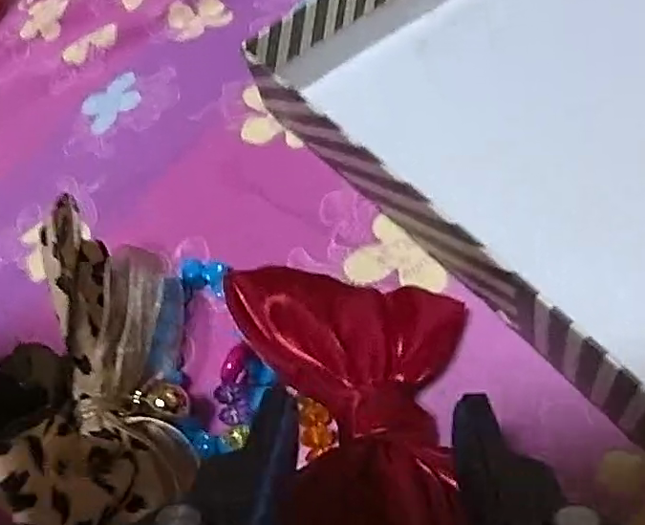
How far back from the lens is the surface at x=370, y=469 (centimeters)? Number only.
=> 12.7
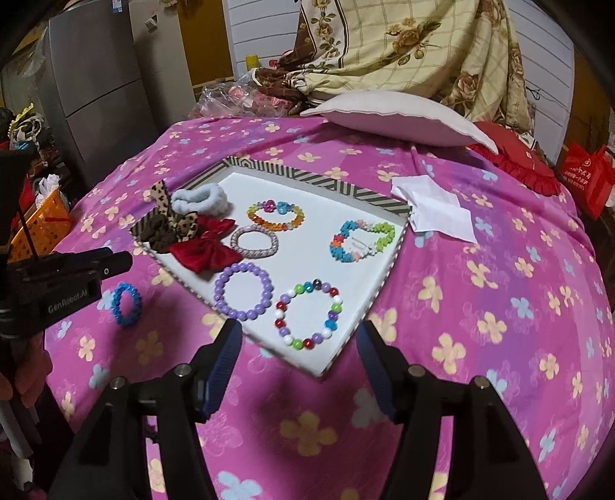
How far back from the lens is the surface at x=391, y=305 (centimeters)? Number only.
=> 21.7
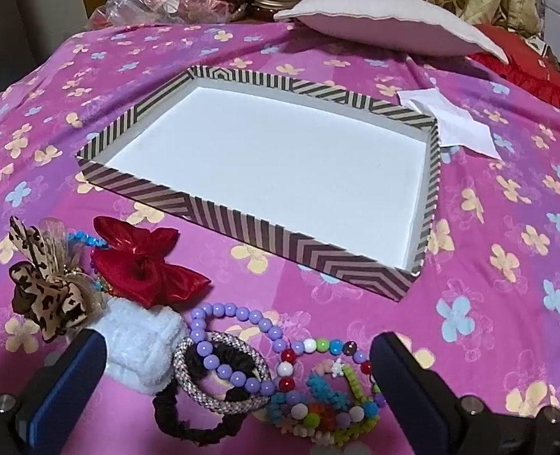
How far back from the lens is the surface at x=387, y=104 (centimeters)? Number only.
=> 34.9
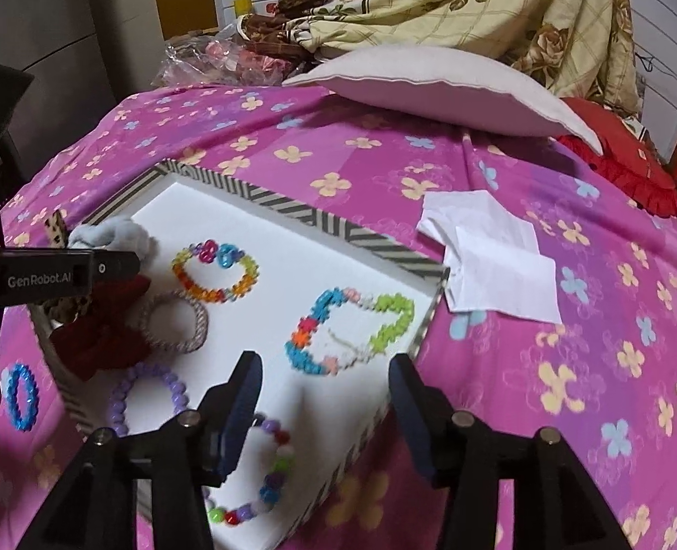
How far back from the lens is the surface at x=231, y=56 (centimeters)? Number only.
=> 66.7
